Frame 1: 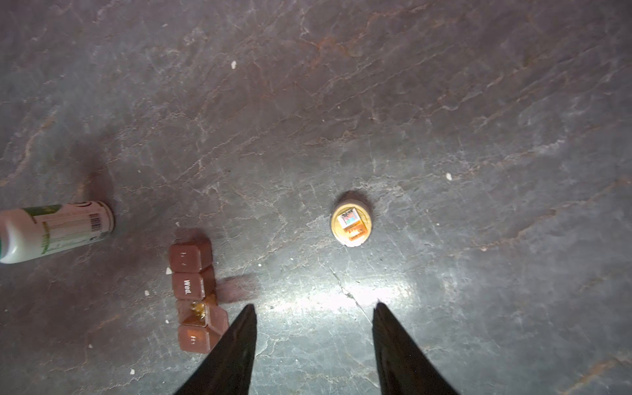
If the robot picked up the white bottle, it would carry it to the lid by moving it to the right in the frame.
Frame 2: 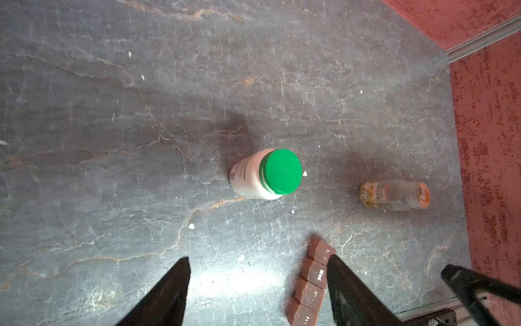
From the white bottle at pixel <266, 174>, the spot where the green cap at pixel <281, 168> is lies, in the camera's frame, 1.3 cm right, 0.5 cm up and 0.6 cm forward.
